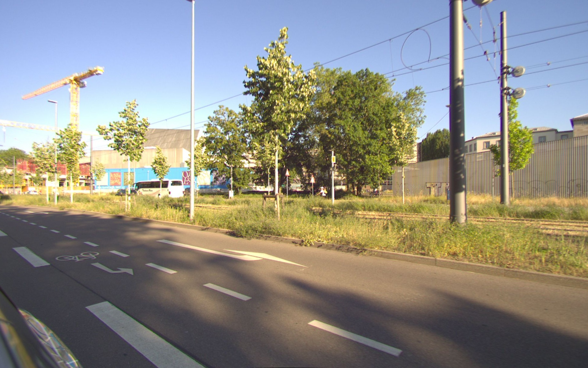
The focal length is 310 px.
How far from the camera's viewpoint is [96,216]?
16471 millimetres

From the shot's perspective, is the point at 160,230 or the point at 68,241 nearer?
the point at 68,241

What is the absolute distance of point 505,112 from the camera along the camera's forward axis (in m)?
26.7

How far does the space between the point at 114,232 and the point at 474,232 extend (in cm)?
1029

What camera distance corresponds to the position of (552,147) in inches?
1155

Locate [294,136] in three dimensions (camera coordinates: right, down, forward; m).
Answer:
(0.78, -7.18, 48.63)

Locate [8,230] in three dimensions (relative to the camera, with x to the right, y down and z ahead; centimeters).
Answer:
(-1033, 168, 1124)

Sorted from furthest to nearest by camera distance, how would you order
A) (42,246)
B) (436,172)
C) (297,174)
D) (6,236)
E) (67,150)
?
(297,174), (436,172), (67,150), (6,236), (42,246)

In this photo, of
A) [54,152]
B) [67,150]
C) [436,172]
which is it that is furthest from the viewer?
[436,172]

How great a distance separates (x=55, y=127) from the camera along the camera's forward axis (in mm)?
26033

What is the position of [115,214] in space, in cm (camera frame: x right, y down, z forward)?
(-879, 153, 1542)

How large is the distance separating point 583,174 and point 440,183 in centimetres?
1233

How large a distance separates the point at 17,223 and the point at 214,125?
125 ft

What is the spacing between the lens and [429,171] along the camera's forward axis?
37.4 metres

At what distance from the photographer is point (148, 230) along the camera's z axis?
10373 millimetres

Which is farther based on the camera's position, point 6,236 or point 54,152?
point 54,152

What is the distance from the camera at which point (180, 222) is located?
11.6 meters

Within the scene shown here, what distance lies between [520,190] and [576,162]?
4.87 metres

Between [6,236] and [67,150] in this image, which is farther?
[67,150]

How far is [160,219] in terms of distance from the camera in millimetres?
12500

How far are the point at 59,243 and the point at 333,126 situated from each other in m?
35.1

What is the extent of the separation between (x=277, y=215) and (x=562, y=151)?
32753 mm

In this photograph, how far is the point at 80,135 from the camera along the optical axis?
24.0 metres
